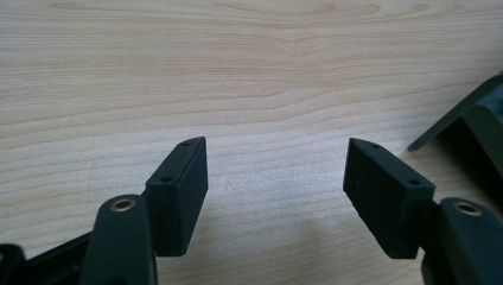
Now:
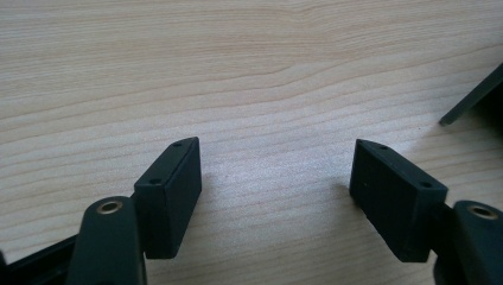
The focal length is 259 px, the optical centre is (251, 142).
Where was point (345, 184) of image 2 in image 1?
[328, 198]
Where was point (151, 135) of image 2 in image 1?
[157, 147]
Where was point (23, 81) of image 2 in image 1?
[34, 88]
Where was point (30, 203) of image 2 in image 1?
[43, 205]
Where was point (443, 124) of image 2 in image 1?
[410, 150]
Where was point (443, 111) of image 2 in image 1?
[411, 138]
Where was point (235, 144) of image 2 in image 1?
[234, 158]
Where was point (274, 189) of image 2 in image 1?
[268, 200]
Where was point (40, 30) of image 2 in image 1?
[51, 39]
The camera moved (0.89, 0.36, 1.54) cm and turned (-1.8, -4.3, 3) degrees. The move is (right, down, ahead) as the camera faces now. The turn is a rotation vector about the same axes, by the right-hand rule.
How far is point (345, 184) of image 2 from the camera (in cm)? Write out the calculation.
In image 1: (328, 198)
Lens distortion: small
Corrected for the turn = (328, 198) rotated by (1.8, 4.3, -3) degrees = (352, 186)
Disparity in x = 352 - 345 = 7 px, too small to triangulate
Depth ≈ 10.9 cm
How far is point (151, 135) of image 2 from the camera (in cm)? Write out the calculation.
In image 1: (157, 147)
Lens distortion: small
Corrected for the turn = (157, 147) rotated by (1.8, 4.3, -3) degrees = (179, 143)
Disparity in x = 179 - 151 = 28 px
Pixels from centre = 179 - 251 = -72 px
Depth = (focal length * move right - pixels from centre * move ahead) / disparity = (259 * 0.89 - (-72) * 1.54) / 28 = (230.51 - (-110.88)) / 28 = 341.39 / 28 = 12.2 cm
